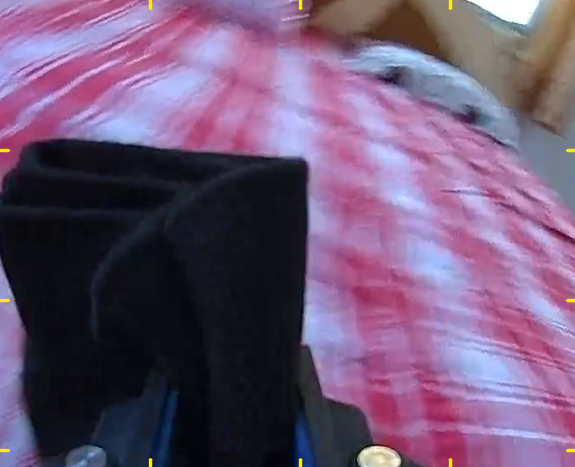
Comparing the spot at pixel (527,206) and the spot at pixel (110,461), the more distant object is the spot at pixel (527,206).
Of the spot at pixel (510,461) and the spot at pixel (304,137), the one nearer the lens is the spot at pixel (510,461).
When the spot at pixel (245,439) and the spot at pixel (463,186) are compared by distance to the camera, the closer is the spot at pixel (245,439).
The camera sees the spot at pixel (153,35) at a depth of 0.86 m.
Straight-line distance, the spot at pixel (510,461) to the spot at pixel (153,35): 0.84 m.
